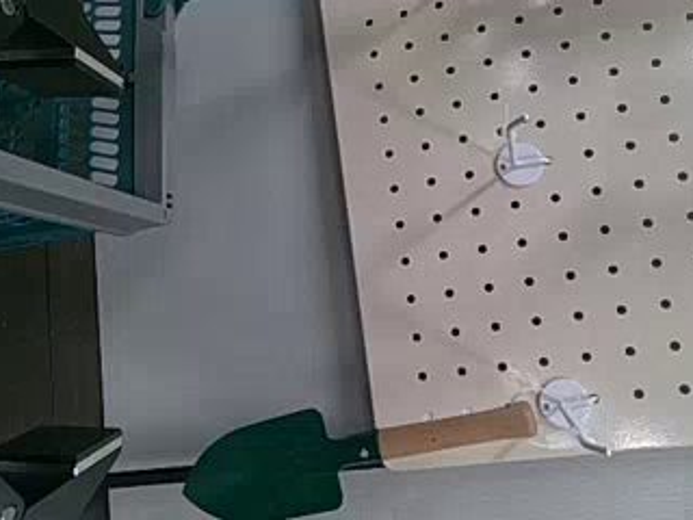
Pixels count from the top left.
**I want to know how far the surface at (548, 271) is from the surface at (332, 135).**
21.5 centimetres

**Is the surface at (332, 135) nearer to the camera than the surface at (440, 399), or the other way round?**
The surface at (440, 399)

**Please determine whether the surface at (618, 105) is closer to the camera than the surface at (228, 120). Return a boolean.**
True

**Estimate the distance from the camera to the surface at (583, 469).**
35.1 centimetres

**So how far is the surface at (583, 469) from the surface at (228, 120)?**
42.2 centimetres

